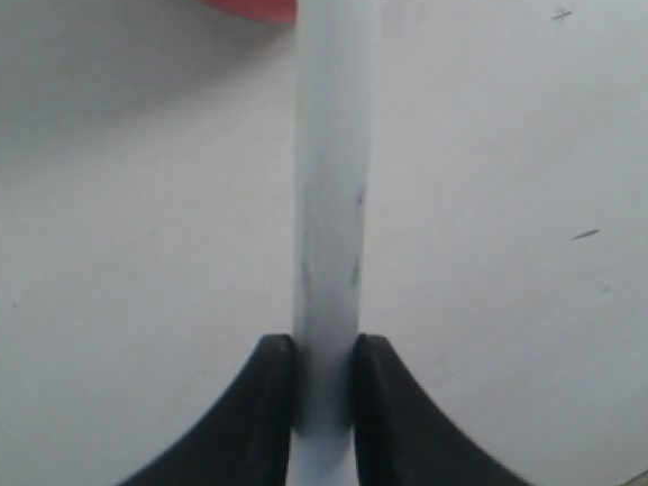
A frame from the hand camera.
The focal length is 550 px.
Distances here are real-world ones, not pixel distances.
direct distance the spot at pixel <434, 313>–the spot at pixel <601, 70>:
135 millimeters
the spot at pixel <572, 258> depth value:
269 millimeters
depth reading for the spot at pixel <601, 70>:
250 millimeters
